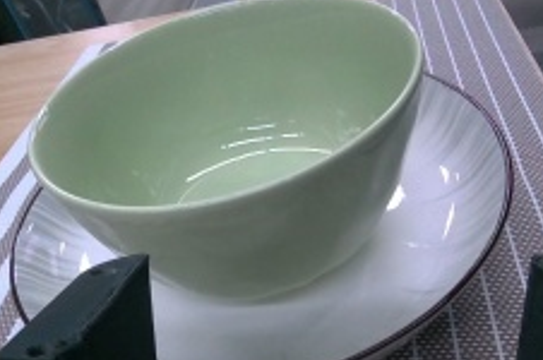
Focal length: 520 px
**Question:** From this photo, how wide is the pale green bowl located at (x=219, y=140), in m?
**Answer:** 0.111

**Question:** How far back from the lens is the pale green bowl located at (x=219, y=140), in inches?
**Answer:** 8.7

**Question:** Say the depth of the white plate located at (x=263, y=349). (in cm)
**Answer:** 16.7

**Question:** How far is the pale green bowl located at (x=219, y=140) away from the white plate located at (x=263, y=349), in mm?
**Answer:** 97

